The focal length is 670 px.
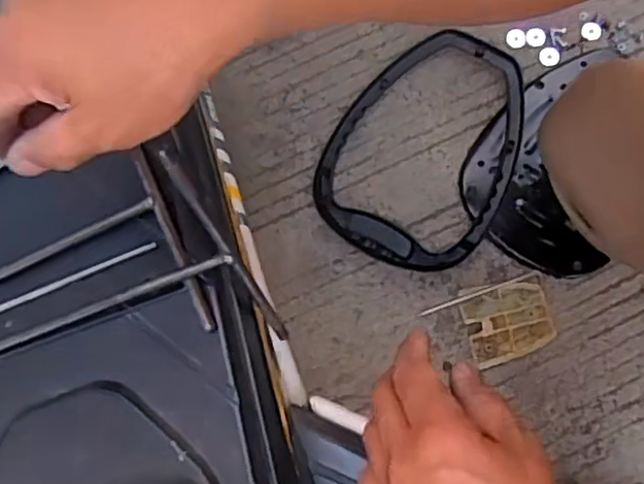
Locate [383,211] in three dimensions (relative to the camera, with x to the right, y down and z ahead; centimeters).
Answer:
(8.0, -3.9, 83.8)

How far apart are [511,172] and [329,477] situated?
45.0 cm

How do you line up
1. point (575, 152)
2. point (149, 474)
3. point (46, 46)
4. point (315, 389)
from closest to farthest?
1. point (46, 46)
2. point (149, 474)
3. point (575, 152)
4. point (315, 389)

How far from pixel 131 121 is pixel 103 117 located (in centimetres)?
1.2

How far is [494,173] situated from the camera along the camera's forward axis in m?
0.801

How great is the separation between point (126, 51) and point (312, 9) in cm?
8.8

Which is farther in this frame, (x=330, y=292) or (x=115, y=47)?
(x=330, y=292)

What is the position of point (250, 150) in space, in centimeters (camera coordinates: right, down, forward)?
(-8.7, -11.7, 86.0)

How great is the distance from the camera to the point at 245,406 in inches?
17.96

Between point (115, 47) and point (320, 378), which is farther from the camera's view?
point (320, 378)

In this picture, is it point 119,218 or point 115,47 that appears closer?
point 115,47

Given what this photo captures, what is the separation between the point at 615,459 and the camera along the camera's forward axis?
0.770 meters

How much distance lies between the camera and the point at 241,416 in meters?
0.452

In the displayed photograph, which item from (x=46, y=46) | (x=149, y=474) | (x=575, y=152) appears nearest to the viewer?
(x=46, y=46)

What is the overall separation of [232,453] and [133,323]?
11.2 cm

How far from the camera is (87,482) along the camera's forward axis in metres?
0.446

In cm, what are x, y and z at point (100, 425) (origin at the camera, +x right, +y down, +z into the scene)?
(-13.8, 11.6, 45.4)

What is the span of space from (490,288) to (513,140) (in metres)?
0.184

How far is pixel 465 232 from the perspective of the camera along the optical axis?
32.39 inches

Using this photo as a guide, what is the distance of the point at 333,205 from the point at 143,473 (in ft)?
1.487

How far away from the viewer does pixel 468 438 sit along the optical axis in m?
0.342

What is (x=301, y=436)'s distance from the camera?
52.0 cm

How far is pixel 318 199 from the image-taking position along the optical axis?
2.760ft
